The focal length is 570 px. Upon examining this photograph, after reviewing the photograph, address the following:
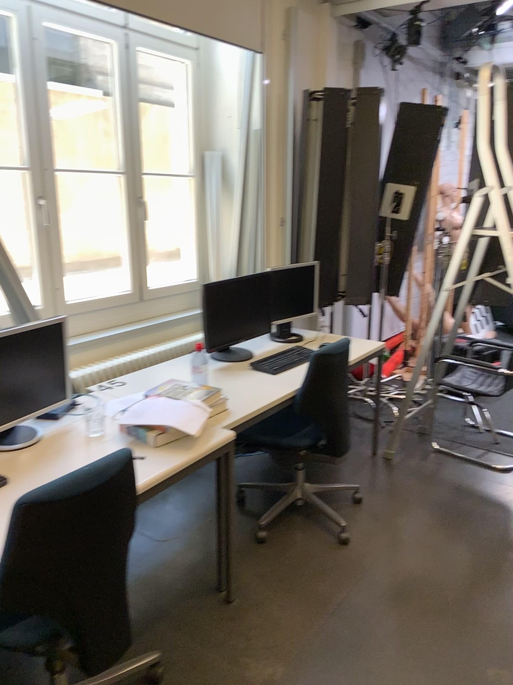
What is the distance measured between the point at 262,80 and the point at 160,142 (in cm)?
93

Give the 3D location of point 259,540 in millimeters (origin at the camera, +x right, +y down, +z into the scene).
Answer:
(18, 965, 2670)

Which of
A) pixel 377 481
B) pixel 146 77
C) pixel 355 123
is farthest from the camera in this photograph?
pixel 146 77

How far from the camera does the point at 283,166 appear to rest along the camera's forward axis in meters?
3.71

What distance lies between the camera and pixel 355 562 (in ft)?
8.34

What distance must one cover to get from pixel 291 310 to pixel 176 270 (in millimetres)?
999

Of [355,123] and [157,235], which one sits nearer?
[355,123]

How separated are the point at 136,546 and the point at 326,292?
6.44 feet

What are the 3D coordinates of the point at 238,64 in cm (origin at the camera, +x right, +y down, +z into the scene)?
(-11, -172, 362)

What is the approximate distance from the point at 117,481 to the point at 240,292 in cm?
172

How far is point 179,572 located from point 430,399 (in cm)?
207

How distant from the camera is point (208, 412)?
89.7 inches

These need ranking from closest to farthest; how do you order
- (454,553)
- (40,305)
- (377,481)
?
(454,553) < (40,305) < (377,481)

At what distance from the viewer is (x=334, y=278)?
3.72 metres

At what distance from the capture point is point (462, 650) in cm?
206

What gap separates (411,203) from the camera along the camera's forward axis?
4016 mm

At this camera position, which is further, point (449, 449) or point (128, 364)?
point (449, 449)

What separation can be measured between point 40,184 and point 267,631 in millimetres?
2315

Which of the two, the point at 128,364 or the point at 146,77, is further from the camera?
the point at 146,77

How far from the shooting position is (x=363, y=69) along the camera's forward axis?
14.2 feet

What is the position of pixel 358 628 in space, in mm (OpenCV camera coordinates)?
(388, 1110, 2148)

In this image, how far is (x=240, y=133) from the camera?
365cm

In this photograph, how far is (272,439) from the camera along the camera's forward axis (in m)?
2.80
